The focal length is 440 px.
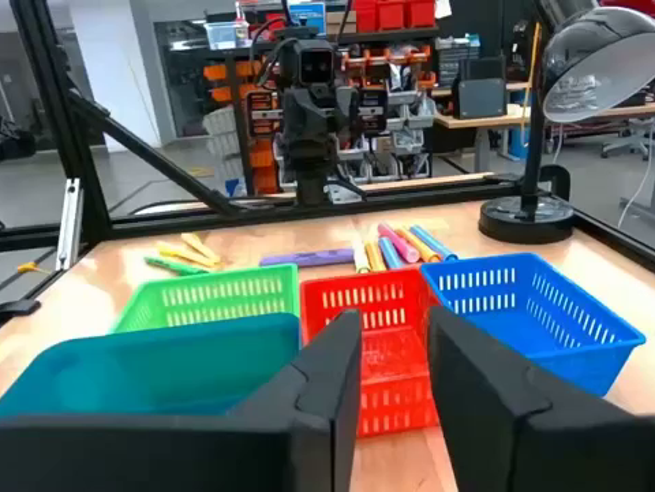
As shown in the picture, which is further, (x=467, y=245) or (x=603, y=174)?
(x=603, y=174)

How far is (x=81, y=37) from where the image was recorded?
182.29 inches

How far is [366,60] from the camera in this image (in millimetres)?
2139

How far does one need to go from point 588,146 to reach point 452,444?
494.8 centimetres

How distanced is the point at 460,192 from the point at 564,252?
0.250m

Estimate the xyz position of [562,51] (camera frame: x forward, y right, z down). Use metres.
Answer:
(0.439, 0.240, -0.198)

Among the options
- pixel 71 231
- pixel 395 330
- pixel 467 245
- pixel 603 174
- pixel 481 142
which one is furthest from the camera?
pixel 603 174

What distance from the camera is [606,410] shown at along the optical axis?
57 millimetres

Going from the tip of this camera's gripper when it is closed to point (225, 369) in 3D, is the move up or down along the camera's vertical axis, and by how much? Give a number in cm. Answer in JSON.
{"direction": "down", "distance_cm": 7.5}

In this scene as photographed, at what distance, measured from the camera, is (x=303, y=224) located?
0.720m

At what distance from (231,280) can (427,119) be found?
1.962 meters

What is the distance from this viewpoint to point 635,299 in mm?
412

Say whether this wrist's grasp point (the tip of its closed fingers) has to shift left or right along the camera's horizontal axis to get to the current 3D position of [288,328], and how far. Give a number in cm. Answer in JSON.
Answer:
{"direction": "left", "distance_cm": 4.4}

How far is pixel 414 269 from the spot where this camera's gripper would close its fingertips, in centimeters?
29.7

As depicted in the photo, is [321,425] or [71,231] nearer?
[321,425]

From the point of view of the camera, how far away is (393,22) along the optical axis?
2136 millimetres

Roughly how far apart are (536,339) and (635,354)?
0.241ft

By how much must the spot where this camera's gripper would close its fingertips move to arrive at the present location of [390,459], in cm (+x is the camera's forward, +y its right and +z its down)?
(17.1, 2.5, 11.7)

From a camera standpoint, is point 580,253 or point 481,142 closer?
point 580,253

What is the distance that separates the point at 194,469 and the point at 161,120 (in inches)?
212.92

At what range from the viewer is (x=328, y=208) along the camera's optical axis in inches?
29.25

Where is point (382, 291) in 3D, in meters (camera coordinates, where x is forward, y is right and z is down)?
(0.405, 0.051, 0.042)

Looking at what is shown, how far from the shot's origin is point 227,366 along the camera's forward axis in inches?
13.40

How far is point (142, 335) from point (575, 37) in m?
0.481

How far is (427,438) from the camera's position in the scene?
0.292 metres

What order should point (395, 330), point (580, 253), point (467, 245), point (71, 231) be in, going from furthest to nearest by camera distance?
1. point (71, 231)
2. point (467, 245)
3. point (580, 253)
4. point (395, 330)

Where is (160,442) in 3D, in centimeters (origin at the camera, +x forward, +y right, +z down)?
(3.6, -1.4, 1.6)
